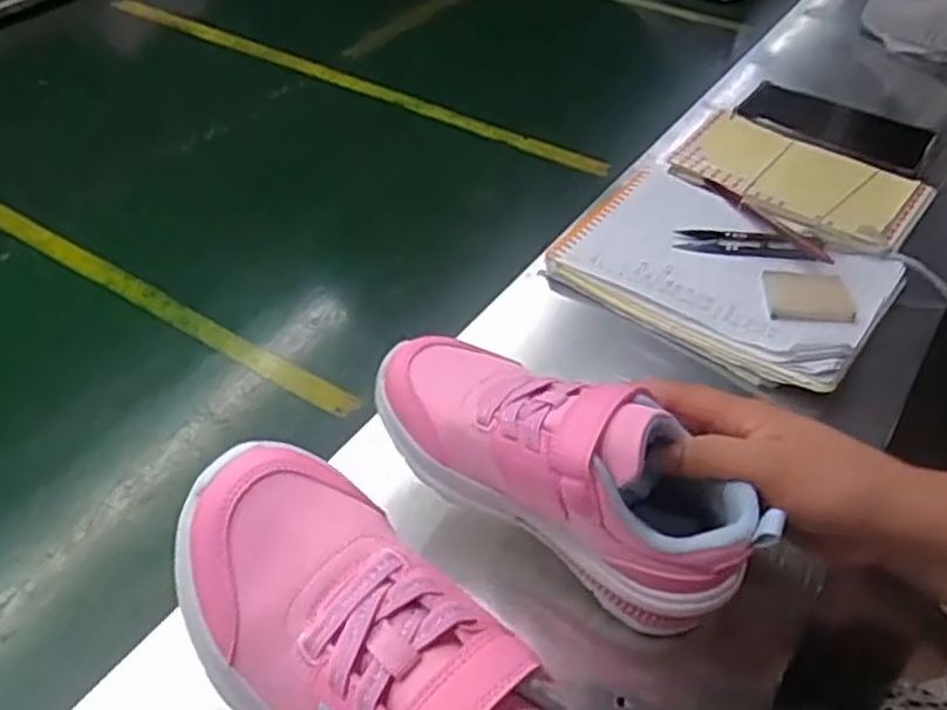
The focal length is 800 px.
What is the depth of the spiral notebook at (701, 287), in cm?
57.8
